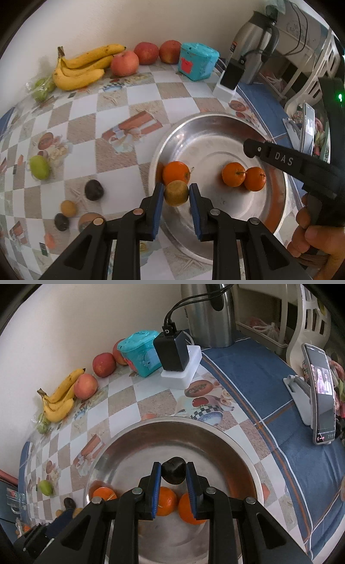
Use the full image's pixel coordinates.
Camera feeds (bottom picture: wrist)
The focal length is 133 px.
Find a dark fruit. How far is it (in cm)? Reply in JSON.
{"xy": [173, 470], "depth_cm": 11.8}
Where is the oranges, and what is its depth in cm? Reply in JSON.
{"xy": [165, 500], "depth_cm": 12.9}
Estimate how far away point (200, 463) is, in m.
0.163
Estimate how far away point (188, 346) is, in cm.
24.3
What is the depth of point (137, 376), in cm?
28.1
